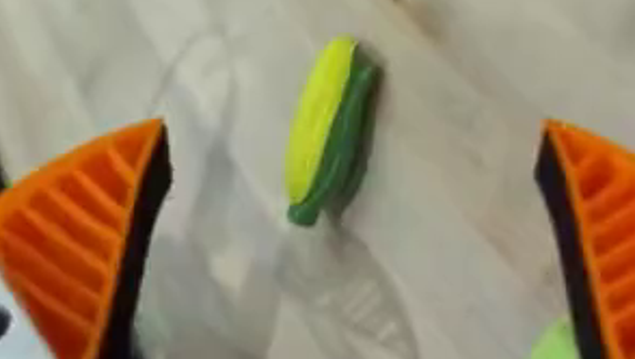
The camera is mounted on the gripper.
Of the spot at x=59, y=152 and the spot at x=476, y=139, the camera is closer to the spot at x=476, y=139.
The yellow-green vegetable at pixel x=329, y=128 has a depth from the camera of 0.37 metres.
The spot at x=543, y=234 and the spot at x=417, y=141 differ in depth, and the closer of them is the spot at x=543, y=234.
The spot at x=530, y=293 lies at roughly 0.32 metres from the camera.
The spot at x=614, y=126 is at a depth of 0.29 metres.
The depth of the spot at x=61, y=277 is 0.13 metres.
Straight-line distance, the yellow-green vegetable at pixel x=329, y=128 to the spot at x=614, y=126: 0.13 metres.
